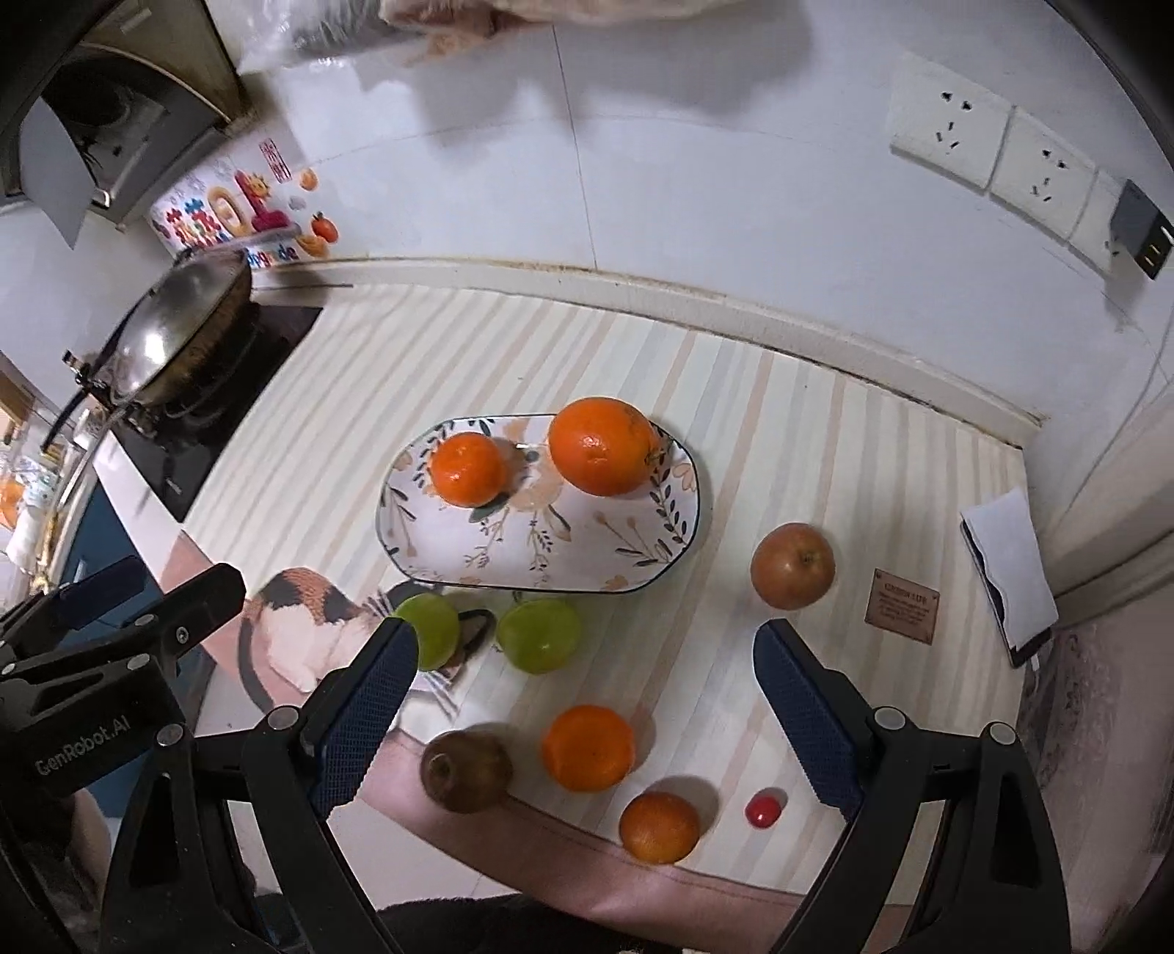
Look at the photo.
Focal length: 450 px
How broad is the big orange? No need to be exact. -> 78 mm
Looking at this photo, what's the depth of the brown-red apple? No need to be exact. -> 279 mm
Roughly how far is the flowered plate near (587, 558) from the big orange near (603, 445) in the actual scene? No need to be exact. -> 92 mm
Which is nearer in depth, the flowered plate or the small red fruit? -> the small red fruit
